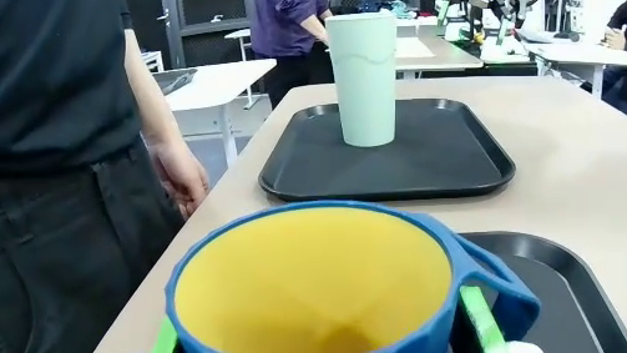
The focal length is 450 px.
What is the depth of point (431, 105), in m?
0.693
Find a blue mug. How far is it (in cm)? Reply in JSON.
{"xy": [312, 308], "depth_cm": 14.4}
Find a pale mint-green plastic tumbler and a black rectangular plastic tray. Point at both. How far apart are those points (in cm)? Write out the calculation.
Pale mint-green plastic tumbler: at (362, 40), depth: about 49.3 cm
Black rectangular plastic tray: at (443, 155), depth: about 50.1 cm
Offset in the image plane: about 15.9 cm
Depth offset = 50.1 - 49.3 = 0.8 cm
Distance = sqrt(offset in the image plane^2 + depth offset^2) = sqrt(15.9^2 + 0.8^2) = 15.9 cm
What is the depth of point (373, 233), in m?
0.134
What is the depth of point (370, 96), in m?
0.527
